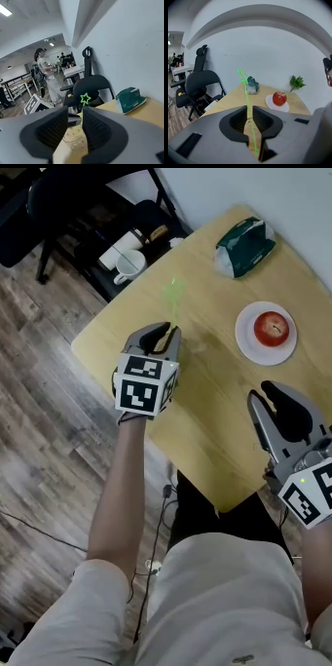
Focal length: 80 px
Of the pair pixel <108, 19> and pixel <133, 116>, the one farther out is pixel <108, 19>.
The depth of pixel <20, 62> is 3.89 m.
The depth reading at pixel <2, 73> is 3.80 m.
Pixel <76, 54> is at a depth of 3.09 m.
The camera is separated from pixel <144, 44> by 0.32 m.
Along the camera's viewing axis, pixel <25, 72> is 4.12 m out.
